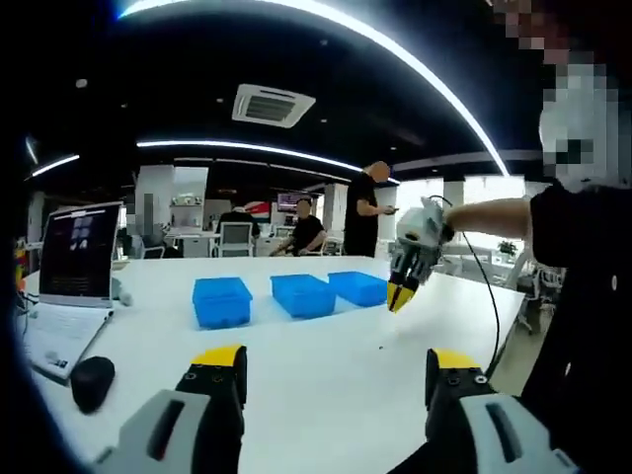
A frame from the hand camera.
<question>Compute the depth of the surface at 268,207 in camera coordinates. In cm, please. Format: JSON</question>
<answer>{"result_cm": 474.0}</answer>
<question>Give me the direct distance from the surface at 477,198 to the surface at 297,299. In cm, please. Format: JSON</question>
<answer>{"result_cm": 504.7}</answer>
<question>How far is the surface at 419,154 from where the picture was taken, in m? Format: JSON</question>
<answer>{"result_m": 3.535}</answer>
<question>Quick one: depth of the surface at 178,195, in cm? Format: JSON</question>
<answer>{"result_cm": 309.0}</answer>
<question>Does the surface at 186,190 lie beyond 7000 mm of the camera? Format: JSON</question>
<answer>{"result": false}</answer>
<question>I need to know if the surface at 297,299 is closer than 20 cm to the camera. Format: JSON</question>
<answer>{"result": false}</answer>
